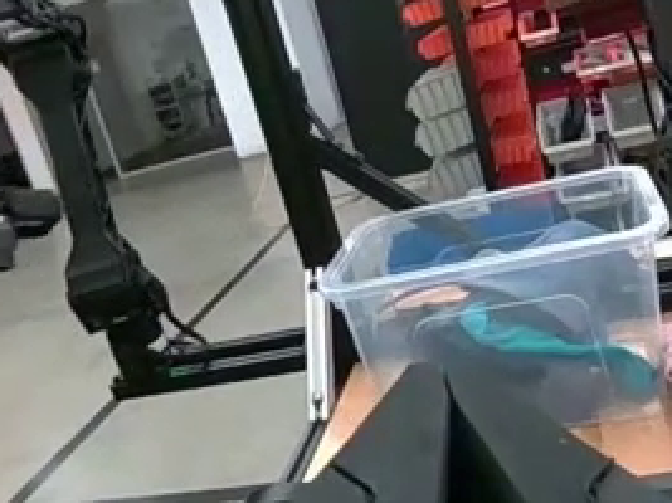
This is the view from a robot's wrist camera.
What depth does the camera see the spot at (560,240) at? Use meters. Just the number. 0.65
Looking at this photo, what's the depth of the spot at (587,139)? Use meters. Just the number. 2.24
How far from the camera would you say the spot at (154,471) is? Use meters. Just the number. 2.54
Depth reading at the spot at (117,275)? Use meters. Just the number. 0.85
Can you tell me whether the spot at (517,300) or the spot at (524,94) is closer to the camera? spot at (517,300)
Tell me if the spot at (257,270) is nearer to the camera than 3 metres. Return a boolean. False
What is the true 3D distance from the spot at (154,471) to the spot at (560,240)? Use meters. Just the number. 2.15
